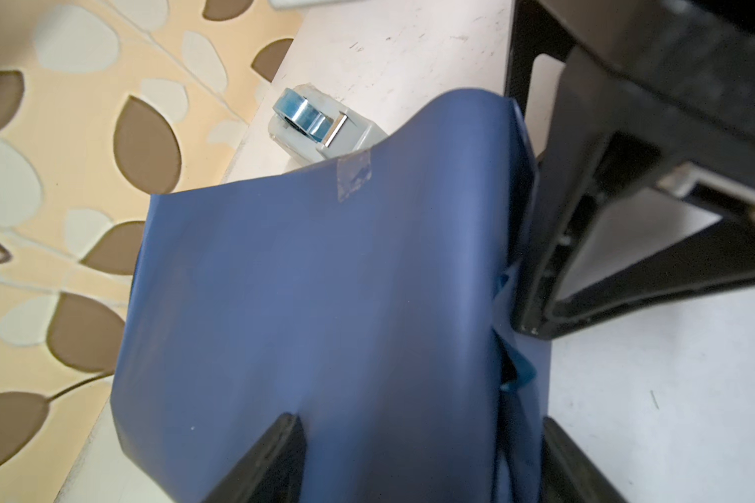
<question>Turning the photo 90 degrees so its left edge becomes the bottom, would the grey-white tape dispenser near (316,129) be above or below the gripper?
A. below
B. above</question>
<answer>A</answer>
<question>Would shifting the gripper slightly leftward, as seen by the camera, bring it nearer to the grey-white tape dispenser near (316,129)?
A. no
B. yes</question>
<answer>B</answer>
